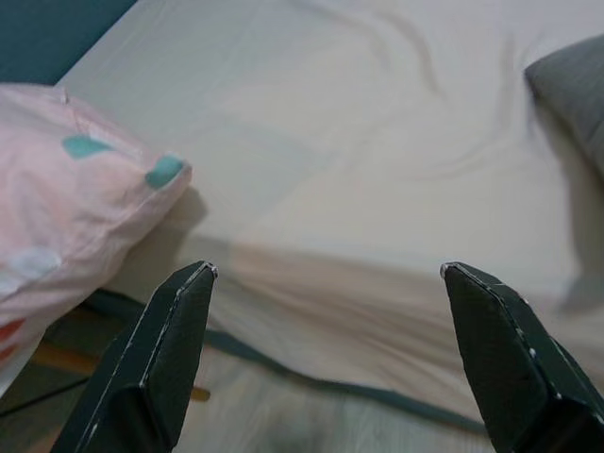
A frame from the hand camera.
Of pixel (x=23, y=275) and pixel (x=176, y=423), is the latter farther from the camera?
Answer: No
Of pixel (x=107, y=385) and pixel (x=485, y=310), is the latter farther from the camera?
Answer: Yes
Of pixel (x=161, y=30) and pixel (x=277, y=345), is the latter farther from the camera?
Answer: No
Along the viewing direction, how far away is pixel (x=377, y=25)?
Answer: 0.57 m
